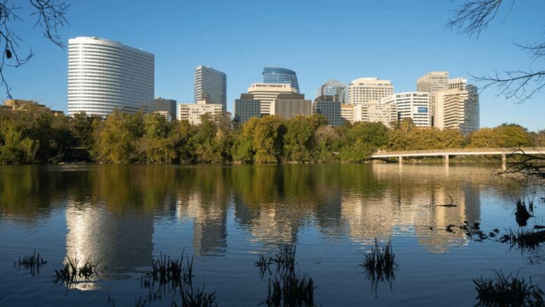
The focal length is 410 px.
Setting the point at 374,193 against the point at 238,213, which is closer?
the point at 238,213

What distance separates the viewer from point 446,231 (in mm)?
15047

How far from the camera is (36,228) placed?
50.3ft

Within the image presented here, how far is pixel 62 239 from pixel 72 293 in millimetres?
5589

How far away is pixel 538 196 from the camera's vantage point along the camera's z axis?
25781 mm

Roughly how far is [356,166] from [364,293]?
6827 centimetres

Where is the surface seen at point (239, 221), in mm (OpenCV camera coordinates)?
(-1373, 2834, 17219)

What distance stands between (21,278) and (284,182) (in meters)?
29.3

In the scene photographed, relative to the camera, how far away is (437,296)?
862cm

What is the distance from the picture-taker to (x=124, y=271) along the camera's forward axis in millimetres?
10305

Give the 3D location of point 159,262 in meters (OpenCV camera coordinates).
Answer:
(-2.87, 2.76, 10.50)

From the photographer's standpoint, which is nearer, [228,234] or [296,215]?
[228,234]

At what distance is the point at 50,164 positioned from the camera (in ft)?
228

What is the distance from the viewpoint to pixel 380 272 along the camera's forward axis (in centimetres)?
1012

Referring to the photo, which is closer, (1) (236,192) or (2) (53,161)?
(1) (236,192)

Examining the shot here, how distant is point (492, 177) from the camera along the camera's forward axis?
141ft

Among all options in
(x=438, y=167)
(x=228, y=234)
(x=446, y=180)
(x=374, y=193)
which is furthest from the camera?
(x=438, y=167)

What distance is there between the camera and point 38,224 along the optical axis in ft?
53.0

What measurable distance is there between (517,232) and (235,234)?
9.62m

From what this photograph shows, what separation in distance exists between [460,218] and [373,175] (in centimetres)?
3192

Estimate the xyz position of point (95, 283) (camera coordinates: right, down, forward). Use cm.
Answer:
(-401, 294, 938)

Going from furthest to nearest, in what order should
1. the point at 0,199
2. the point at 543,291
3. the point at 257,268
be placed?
the point at 0,199 > the point at 257,268 > the point at 543,291

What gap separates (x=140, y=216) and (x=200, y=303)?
1161 cm
